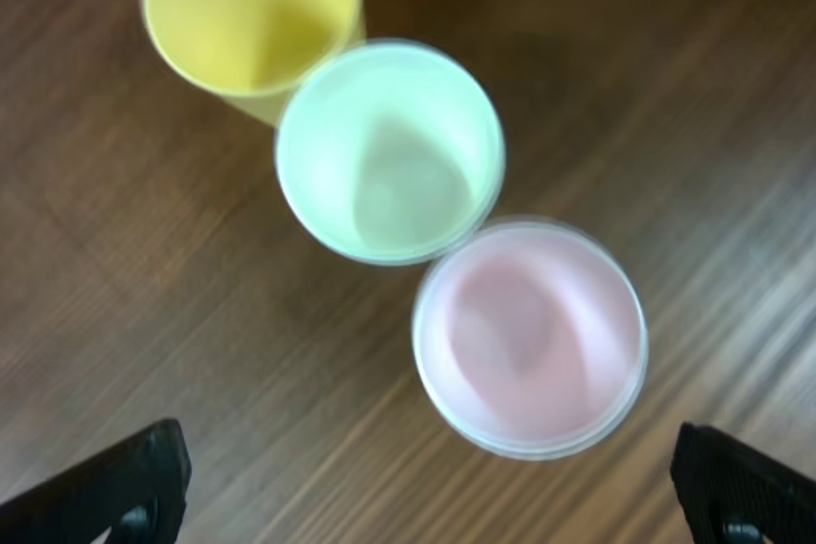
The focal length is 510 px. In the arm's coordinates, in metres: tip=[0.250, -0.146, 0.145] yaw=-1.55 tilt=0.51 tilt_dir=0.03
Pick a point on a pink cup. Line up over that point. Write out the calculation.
Pink cup: at (530, 338)
Where the gripper would land: (444, 377)
Offset right in the image ≈ 0.041 m
Offset up in the image ≈ 0.008 m
Image right, in the arm's axes = (cos(yaw), sin(yaw)) = (cos(-1.55), sin(-1.55)) = (0.021, -1.000)
Image up, in the arm's axes = (-sin(yaw), cos(yaw)) = (1.000, 0.021)
Move = offset right × image right + offset up × image up = 0.041 × (0.021, -1.000) + 0.008 × (1.000, 0.021) = (0.009, -0.041) m
New position = tip + move = (0.250, -0.146) + (0.009, -0.041) = (0.259, -0.187) m
Length of the move = √(0.009² + (-0.041)²) = 0.042 m
Lined up already (within 0.02 m)? 0.042 ≥ 0.02, so no
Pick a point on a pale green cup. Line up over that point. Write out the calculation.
Pale green cup: at (390, 151)
Where the gripper would land: (444, 377)
Offset right in the image ≈ -0.028 m
Offset up in the image ≈ 0.100 m
Image right, in the arm's axes = (cos(yaw), sin(yaw)) = (cos(-1.55), sin(-1.55)) = (0.021, -1.000)
Image up, in the arm's axes = (-sin(yaw), cos(yaw)) = (1.000, 0.021)
Move = offset right × image right + offset up × image up = -0.028 × (0.021, -1.000) + 0.100 × (1.000, 0.021) = (0.099, 0.030) m
New position = tip + move = (0.250, -0.146) + (0.099, 0.030) = (0.349, -0.116) m
Length of the move = √(0.099² + 0.030²) = 0.103 m
Lined up already (within 0.02 m)? 0.103 ≥ 0.02, so no
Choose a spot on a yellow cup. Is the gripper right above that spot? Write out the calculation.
Yellow cup: at (252, 24)
Where the gripper would land: (444, 377)
Offset right in the image ≈ -0.091 m
Offset up in the image ≈ 0.154 m
Image right, in the arm's axes = (cos(yaw), sin(yaw)) = (cos(-1.55), sin(-1.55)) = (0.021, -1.000)
Image up, in the arm's axes = (-sin(yaw), cos(yaw)) = (1.000, 0.021)
Move = offset right × image right + offset up × image up = -0.091 × (0.021, -1.000) + 0.154 × (1.000, 0.021) = (0.152, 0.094) m
New position = tip + move = (0.250, -0.146) + (0.152, 0.094) = (0.402, -0.052) m
Length of the move = √(0.152² + 0.094²) = 0.179 m
Lined up (within 0.02 m)? 0.179 ≥ 0.02, so no
